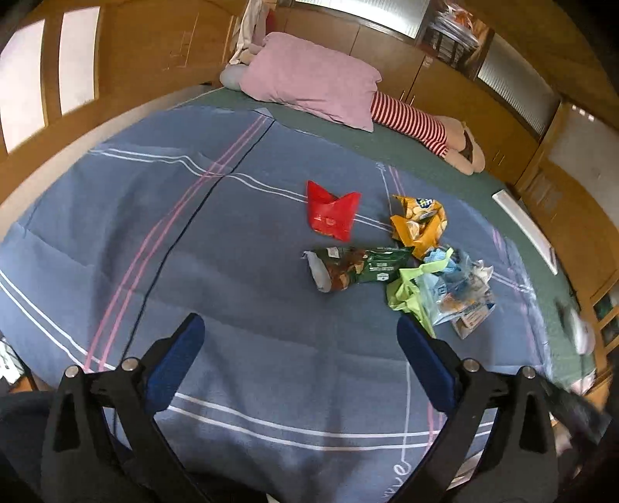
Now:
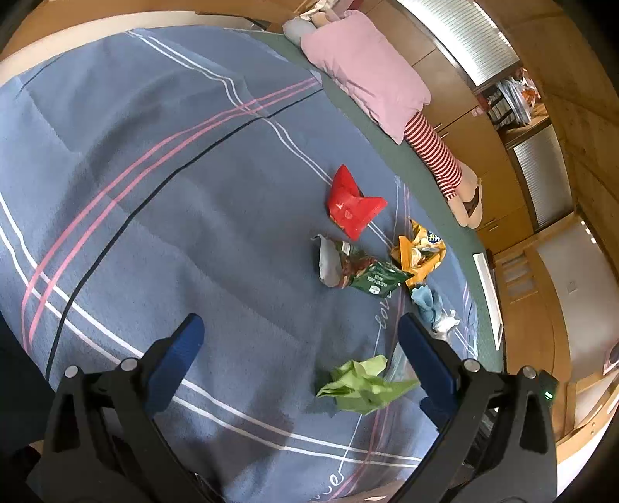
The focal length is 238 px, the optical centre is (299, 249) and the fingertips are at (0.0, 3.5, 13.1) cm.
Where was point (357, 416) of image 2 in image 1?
[404, 400]
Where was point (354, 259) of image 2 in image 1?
[344, 258]
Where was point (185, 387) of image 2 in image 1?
[215, 410]
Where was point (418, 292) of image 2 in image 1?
[430, 260]
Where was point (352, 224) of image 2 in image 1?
[339, 228]
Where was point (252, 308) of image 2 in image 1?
[264, 334]
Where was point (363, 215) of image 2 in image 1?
[343, 215]
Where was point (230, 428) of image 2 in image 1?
[271, 440]
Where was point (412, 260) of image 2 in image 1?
[411, 233]
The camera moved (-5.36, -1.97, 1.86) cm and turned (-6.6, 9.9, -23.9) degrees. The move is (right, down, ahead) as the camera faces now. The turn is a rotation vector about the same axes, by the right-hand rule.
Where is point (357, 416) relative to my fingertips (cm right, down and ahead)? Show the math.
Match in image 1: (404, 400)
Lens distortion: too large to triangulate
Depth ≈ 19.8 cm
Right of the camera ≈ 6.0 cm
Down from the camera ≈ 17.4 cm
From the fingertips = (right, down, depth) - fingertips = (6.0, 17.4, 19.8) - (0.0, 3.5, 13.1) = (6.0, 13.9, 6.7) cm
Is that point where the fingertips would close? no
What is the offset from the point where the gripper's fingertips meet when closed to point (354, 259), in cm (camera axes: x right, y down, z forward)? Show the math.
Match in image 1: (344, 258)
Lens distortion: small
Corrected for the turn = (344, 258) rotated by (6.6, -9.9, 23.9) degrees = (302, 240)
Parallax in x = 302 - 354 = -52 px
Pixels from centre = 302 - 299 = 3 px
Depth = (focal length * move right - pixels from centre * move ahead) / parallax = (238 * (-5.36) - 3 * 1.86) / (-52) = (-1275.68 - 5.58) / (-52) = -1281.26 / (-52) = 24.6 cm
Right of the camera ≈ 5.9 cm
Down from the camera ≈ 1.0 cm
From the fingertips = (right, down, depth) - fingertips = (5.9, 1.0, 24.6) - (0.0, 3.5, 13.1) = (5.9, -2.5, 11.5) cm
Is that point where the fingertips would close? no
